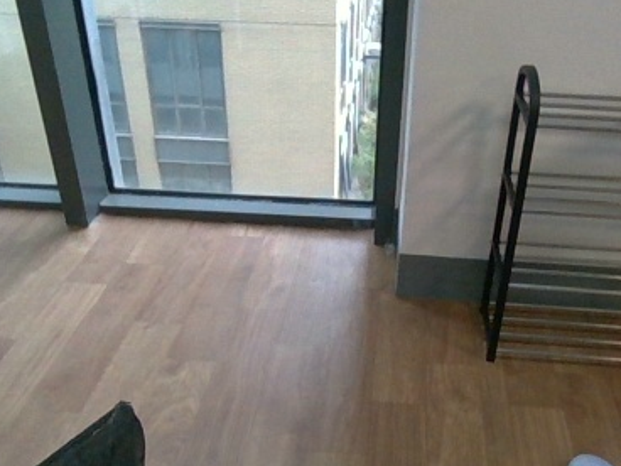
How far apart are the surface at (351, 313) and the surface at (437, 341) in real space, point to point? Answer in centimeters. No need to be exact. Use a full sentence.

The straight-line distance between the surface at (351, 313) and the surface at (437, 341) is 20 centimeters.

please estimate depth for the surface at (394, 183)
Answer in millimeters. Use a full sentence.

The depth of the surface at (394, 183) is 1663 millimeters.

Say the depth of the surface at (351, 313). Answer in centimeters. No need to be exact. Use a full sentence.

In this image, the depth of the surface at (351, 313) is roughly 139 centimeters.

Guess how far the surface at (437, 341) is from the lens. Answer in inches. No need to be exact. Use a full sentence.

In this image, the depth of the surface at (437, 341) is roughly 51 inches.

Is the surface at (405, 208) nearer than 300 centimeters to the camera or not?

yep

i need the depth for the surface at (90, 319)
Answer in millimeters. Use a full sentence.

The distance between the lens and the surface at (90, 319) is 1407 millimeters.

